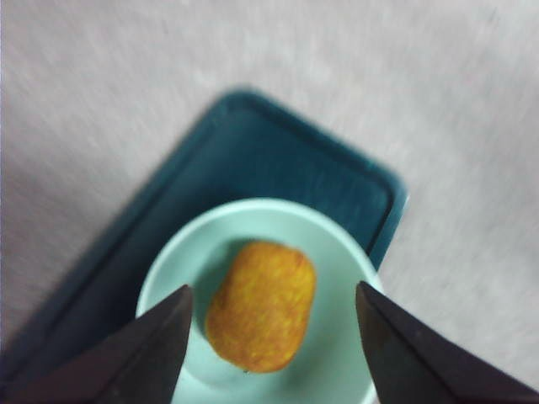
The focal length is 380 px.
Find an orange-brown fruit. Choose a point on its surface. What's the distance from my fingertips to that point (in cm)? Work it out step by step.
Where the fingertips would meet: at (278, 294), depth ≈ 12.3 cm
Orange-brown fruit: at (257, 317), depth ≈ 19.5 cm
Forward = object depth - fingertip depth = 19.5 - 12.3 = 7.2 cm
Right of the fingertips ≈ -1.0 cm
Down from the fingertips ≈ 2.9 cm
Distance = √(forward² + right² + down²) = √(7.2² + (-1.0)² + 2.9²) = 7.8 cm
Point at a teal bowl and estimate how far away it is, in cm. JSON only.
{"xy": [326, 372], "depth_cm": 21.1}
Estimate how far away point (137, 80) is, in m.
0.290
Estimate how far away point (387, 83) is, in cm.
33.1
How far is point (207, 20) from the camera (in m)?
0.324
